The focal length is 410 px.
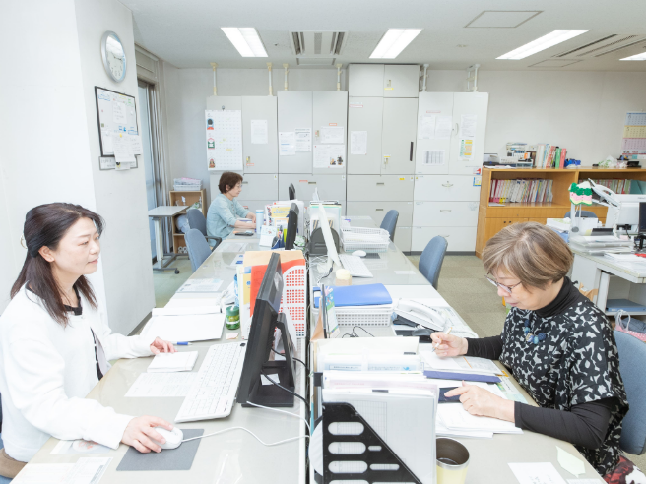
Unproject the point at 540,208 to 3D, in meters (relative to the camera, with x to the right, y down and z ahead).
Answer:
(3.08, -0.48, 5.87)

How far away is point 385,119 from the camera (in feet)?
18.6

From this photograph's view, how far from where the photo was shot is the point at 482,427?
47.7 inches

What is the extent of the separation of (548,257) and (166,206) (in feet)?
18.1

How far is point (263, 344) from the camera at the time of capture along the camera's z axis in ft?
3.96

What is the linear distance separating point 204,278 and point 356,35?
3111 mm

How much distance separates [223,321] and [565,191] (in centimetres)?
581

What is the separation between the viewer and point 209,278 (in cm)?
269

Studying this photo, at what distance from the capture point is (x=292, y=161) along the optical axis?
576cm

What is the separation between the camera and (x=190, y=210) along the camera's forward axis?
417 centimetres

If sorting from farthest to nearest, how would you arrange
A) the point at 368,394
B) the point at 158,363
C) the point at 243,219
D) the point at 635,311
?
the point at 243,219, the point at 635,311, the point at 158,363, the point at 368,394

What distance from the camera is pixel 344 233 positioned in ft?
11.2

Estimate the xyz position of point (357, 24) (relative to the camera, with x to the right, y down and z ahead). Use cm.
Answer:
(32, -203, 380)

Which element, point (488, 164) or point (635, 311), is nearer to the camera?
point (635, 311)

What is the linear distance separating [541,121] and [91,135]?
6.18 m

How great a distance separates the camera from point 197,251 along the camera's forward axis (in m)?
3.24

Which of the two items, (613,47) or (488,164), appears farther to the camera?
(488,164)

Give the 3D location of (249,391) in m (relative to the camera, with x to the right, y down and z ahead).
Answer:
(-0.23, 0.46, 1.26)

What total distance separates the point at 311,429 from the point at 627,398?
1.08m

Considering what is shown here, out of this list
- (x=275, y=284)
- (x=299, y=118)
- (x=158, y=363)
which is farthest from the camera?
(x=299, y=118)

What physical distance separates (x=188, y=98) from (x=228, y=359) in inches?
213

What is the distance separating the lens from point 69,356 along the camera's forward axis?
1378 mm
